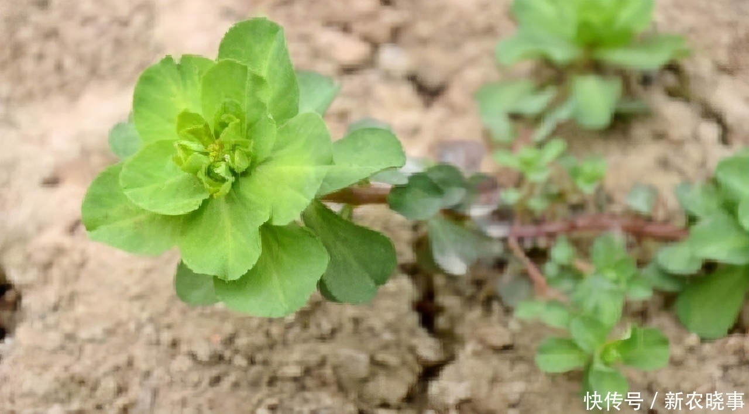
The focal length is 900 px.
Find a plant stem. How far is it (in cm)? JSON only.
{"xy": [542, 227], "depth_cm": 20.9}
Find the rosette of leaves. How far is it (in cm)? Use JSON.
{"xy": [237, 178], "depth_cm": 15.8}
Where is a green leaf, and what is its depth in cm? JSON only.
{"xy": [277, 275], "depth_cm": 16.0}
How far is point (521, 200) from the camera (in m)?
0.215
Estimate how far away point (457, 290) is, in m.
0.206
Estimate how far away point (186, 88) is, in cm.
16.1
